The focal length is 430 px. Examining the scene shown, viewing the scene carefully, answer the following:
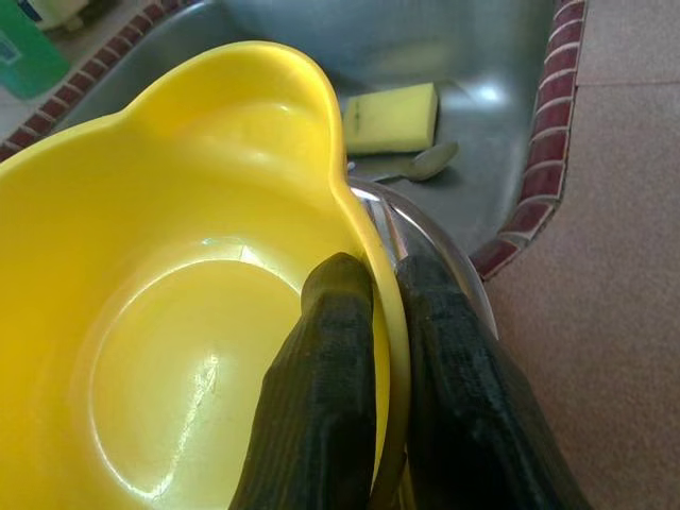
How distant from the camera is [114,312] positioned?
147 millimetres

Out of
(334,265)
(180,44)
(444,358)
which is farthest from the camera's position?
(180,44)

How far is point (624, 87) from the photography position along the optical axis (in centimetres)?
18.2

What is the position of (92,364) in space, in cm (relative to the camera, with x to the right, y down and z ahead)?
(-8.0, 3.9, 14.1)

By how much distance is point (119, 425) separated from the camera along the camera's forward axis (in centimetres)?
13.0

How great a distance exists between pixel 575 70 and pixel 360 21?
0.247 m

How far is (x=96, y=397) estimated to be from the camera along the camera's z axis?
13.6cm

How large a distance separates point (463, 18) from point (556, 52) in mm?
165

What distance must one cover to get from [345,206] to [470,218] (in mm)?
292

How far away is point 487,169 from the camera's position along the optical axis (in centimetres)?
37.2

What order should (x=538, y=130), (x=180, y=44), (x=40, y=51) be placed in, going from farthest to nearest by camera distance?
(x=180, y=44)
(x=40, y=51)
(x=538, y=130)

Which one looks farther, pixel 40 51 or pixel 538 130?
pixel 40 51

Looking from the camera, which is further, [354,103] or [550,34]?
[354,103]

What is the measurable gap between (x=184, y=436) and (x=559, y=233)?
0.141 m

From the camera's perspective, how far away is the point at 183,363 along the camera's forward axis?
0.433 feet

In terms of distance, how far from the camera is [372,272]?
79 millimetres

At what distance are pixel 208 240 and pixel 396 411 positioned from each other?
3.89 inches

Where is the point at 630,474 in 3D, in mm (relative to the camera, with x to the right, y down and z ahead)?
(76, 58, 107)

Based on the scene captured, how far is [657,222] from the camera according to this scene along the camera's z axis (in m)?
0.143

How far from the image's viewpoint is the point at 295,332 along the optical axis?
0.225 feet

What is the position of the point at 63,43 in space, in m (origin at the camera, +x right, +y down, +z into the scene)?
(-0.279, -0.210, 0.439)

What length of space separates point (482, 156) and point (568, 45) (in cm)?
17.0
